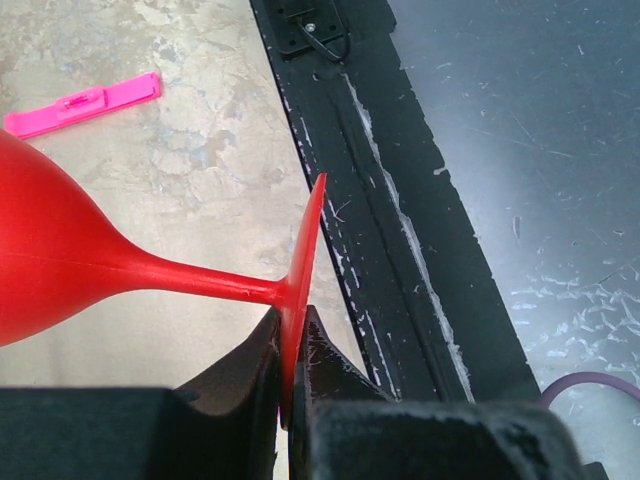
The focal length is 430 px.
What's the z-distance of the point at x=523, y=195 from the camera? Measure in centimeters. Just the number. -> 34.2
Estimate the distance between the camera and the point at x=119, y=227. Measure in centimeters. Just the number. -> 39.0
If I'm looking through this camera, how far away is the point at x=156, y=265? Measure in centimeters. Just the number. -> 12.5
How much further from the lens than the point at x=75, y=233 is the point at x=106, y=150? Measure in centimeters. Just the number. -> 29.7
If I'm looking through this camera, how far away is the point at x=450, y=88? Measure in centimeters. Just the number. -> 37.5
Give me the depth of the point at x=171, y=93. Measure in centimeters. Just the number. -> 42.2
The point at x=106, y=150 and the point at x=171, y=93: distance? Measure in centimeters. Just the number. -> 8.4
